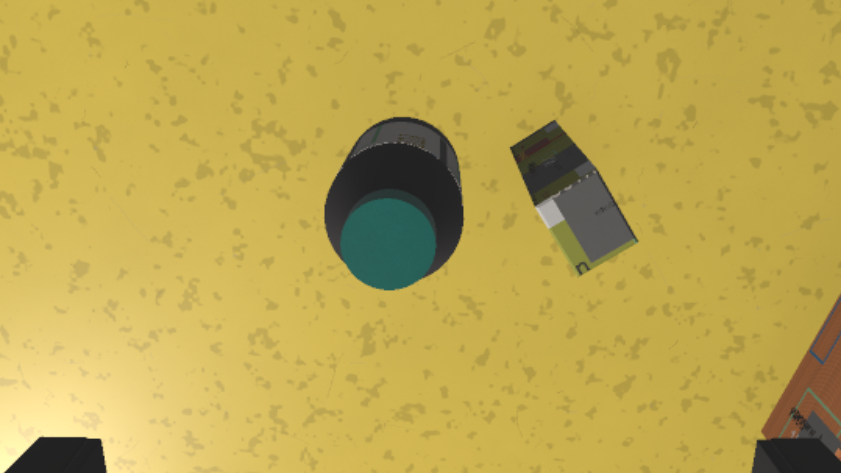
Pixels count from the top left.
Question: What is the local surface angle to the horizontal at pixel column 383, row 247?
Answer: approximately 0°

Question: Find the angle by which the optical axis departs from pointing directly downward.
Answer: approximately 16°

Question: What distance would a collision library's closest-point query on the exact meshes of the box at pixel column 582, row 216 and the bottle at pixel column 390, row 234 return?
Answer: approximately 23 mm

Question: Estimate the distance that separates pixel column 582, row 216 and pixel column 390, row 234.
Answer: approximately 60 mm

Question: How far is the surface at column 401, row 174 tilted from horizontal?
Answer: approximately 62°

